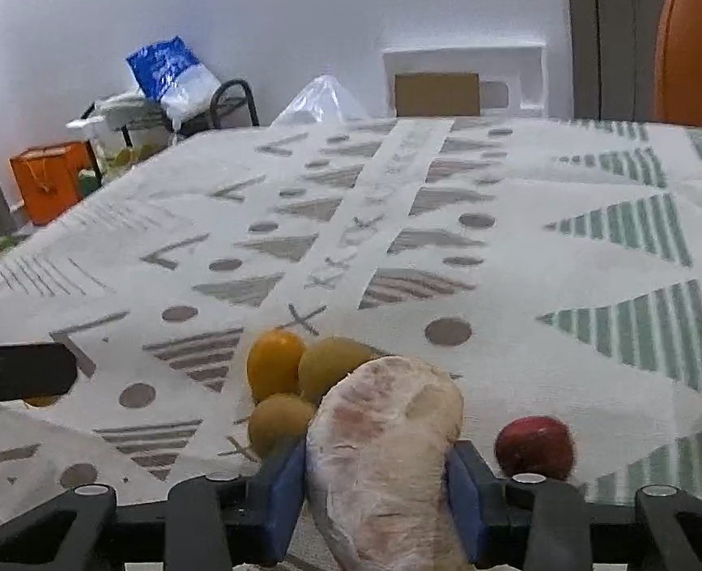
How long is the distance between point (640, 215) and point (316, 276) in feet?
0.561

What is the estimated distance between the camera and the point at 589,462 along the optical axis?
176 millimetres

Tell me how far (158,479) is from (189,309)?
99mm

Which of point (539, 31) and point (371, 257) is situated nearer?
point (371, 257)

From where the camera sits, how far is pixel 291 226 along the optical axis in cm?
35.1

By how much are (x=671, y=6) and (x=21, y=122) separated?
2.641 metres

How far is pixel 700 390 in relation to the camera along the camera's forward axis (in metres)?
0.188

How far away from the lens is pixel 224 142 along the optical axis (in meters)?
0.527

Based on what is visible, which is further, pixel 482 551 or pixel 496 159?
pixel 496 159

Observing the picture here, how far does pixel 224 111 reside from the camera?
182.2cm

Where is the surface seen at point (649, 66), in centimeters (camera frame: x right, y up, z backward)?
(77.7, 58.4, -138.2)

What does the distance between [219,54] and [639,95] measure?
1298mm

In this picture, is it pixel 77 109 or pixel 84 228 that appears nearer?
pixel 84 228

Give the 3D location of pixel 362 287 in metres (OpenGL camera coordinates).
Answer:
(0.005, -0.001, -0.272)

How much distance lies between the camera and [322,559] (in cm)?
16.9

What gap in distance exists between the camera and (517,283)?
25.8 centimetres

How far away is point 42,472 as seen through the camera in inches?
8.53
